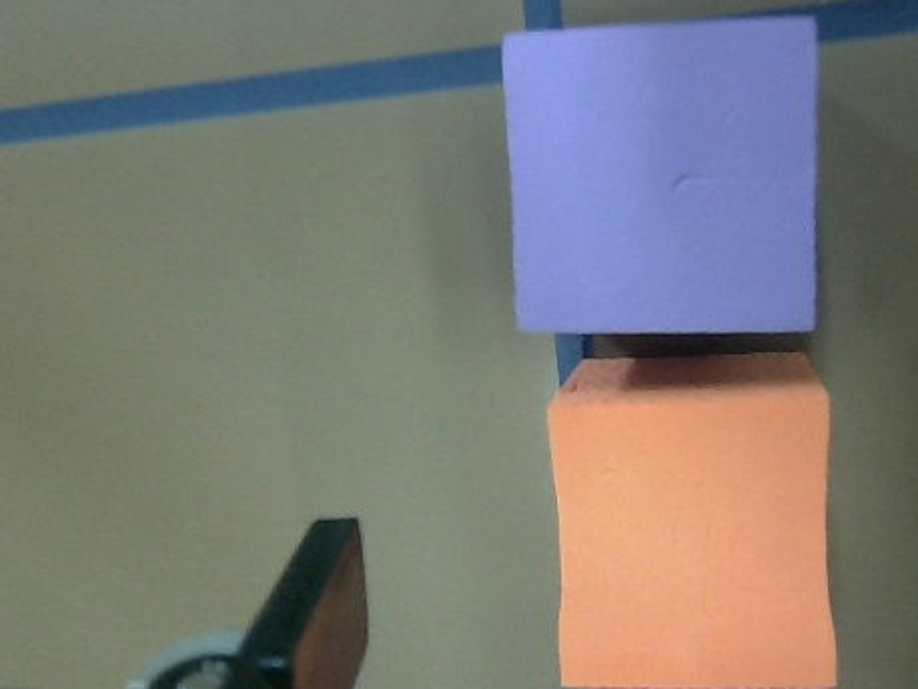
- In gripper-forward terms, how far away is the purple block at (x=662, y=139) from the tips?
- 1.3 in
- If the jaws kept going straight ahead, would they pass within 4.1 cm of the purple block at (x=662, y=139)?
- No
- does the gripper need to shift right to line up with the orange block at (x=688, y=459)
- Yes
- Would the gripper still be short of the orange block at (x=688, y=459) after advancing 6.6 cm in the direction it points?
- No
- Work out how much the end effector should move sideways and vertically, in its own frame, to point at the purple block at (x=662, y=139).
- Right: 0.1 in and up: 2.6 in
